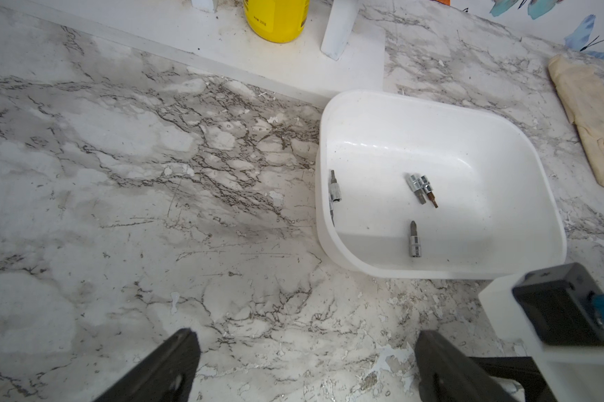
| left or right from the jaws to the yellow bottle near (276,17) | left |
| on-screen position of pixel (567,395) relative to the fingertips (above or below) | below |
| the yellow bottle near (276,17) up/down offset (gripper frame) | up by 147 mm |
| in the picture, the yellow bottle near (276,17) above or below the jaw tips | above |
